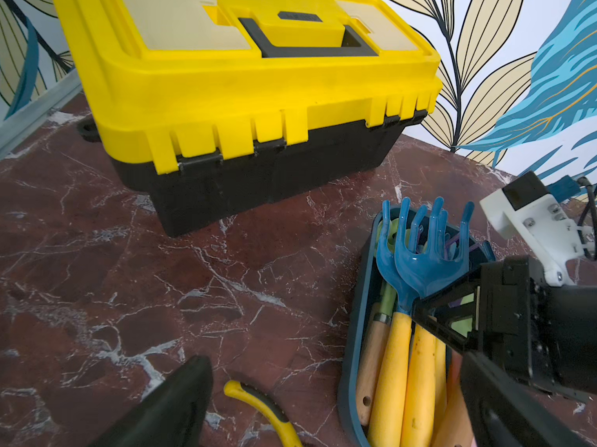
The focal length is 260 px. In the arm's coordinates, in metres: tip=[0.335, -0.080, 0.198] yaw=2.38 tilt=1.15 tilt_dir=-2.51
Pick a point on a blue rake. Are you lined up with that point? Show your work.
Blue rake: pixel (419, 263)
Spot straight below the gripper: (262, 402)
Gap right in the image ≈ 0.126 m
Gap up in the image ≈ 0.108 m
Image right, in the arm's axes = (cos(yaw), sin(yaw)) = (cos(2.38), sin(2.38)) = (-0.724, 0.690)
Image up, in the arm's axes = (-sin(yaw), cos(yaw)) = (-0.690, -0.724)
Move = gap right × image right + gap up × image up = 0.126 × (-0.724, 0.690) + 0.108 × (-0.690, -0.724) = (-0.166, 0.009) m
Target = tip + move = (0.335, -0.080) + (-0.166, 0.009) = (0.169, -0.071) m
Distance to move = √((-0.166)² + 0.009²) = 0.166 m
Lined up (within 0.02 m)? 0.166 ≥ 0.02, so no
